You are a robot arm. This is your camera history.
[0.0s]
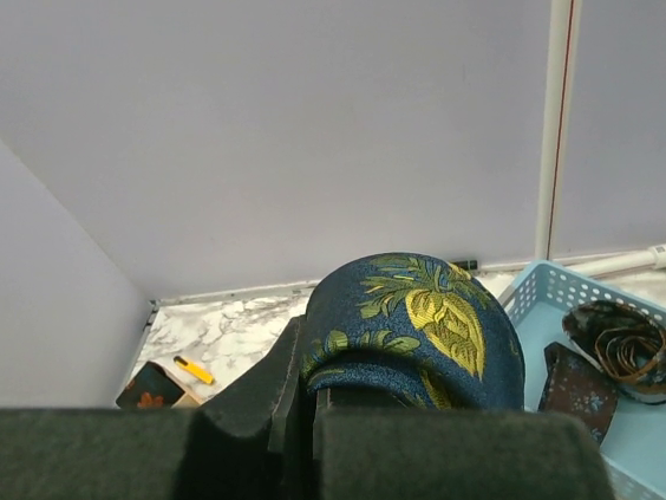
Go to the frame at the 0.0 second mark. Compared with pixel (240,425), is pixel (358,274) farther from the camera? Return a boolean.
true
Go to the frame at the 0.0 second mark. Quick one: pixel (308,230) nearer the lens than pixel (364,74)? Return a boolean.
false
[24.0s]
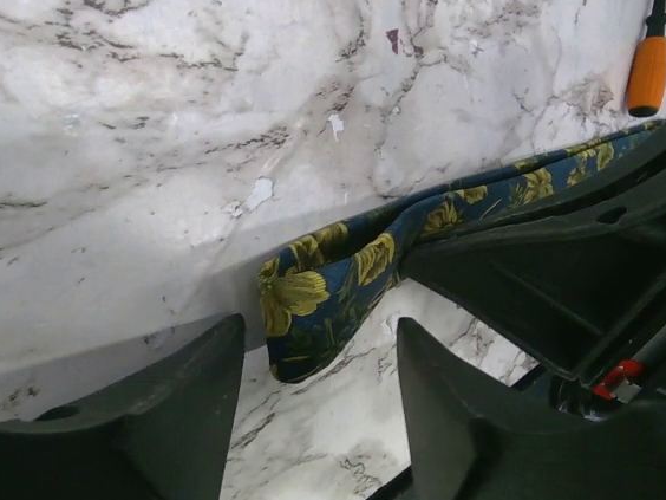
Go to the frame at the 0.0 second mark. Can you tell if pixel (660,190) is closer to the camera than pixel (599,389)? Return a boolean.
false
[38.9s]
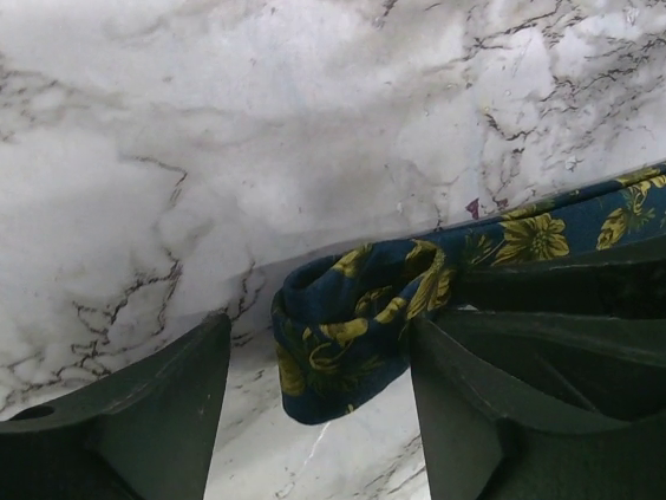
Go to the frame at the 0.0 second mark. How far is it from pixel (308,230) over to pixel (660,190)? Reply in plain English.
Roughly 20.2 inches in a straight line.
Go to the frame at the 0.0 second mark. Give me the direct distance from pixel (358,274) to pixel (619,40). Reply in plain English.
That's roughly 21.2 inches.
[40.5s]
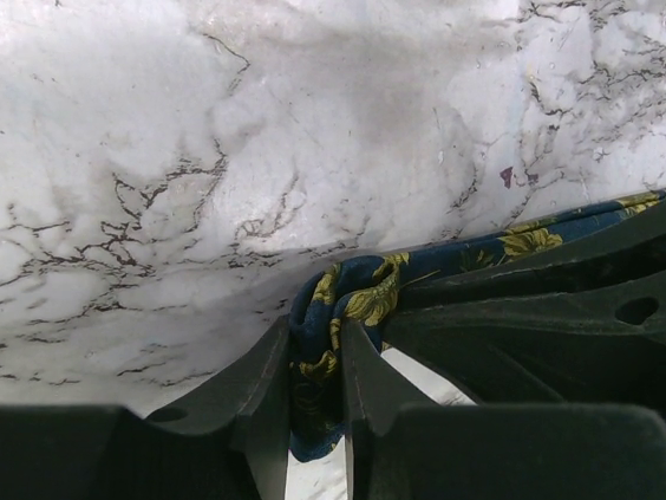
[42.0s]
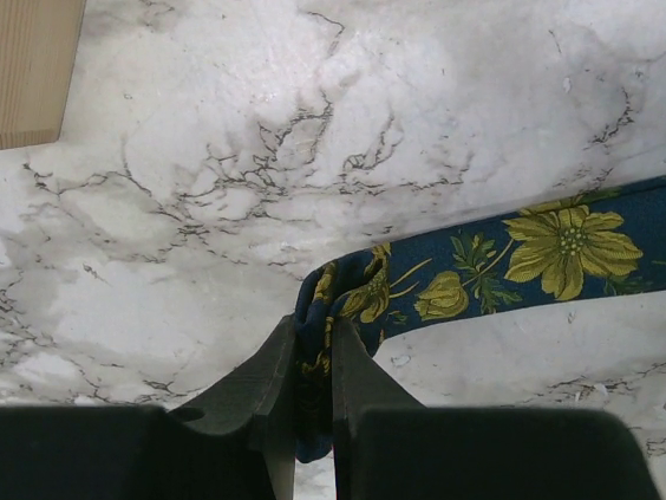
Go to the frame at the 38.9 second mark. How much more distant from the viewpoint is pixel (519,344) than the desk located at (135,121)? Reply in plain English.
by 1.0 inches
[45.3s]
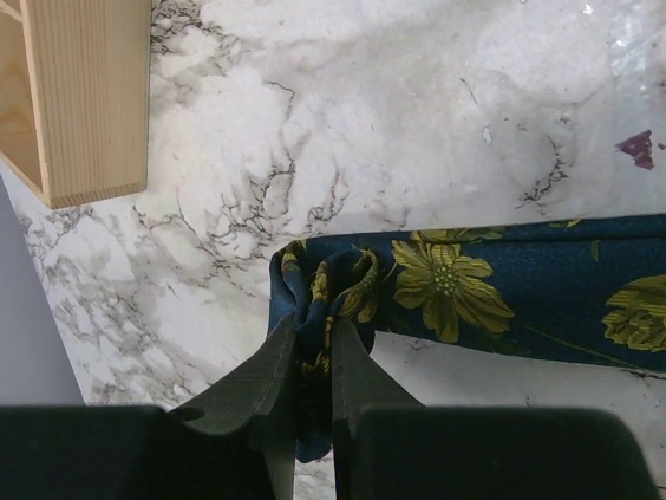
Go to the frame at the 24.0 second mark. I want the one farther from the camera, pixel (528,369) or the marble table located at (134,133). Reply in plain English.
pixel (528,369)
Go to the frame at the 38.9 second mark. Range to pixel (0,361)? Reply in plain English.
Looks like 4.8 inches.
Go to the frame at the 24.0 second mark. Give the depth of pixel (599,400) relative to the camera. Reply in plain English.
About 16.8 inches.
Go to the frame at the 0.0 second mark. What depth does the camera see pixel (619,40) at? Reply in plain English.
The camera is 19.5 inches from pixel (619,40).
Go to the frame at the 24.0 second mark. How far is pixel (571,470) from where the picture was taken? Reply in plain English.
Somewhere near 1.7 inches.
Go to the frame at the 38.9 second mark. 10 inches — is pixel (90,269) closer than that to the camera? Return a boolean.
true
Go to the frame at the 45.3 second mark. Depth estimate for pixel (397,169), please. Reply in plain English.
The depth is 6.3 inches.
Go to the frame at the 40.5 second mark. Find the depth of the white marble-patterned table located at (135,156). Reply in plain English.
Its depth is about 4.8 inches.
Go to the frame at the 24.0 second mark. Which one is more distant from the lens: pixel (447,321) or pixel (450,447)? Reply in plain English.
Pixel (447,321) lies farther out.
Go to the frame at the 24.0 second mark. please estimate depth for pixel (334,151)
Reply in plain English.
6.8 inches from the camera.
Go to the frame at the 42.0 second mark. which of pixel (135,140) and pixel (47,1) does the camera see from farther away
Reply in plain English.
It's pixel (135,140).
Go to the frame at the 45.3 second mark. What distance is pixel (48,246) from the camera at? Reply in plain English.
16.5 inches.
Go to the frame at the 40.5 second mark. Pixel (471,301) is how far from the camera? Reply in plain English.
It's 6.3 inches away.
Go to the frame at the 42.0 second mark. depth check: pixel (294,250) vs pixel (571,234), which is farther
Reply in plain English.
It's pixel (294,250).
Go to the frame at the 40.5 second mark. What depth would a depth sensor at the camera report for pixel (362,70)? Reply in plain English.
The camera is 5.8 inches from pixel (362,70).
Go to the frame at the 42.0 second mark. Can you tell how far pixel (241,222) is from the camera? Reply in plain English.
I'd say 7.9 inches.
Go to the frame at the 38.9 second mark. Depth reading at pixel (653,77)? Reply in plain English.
The depth is 9.0 inches.
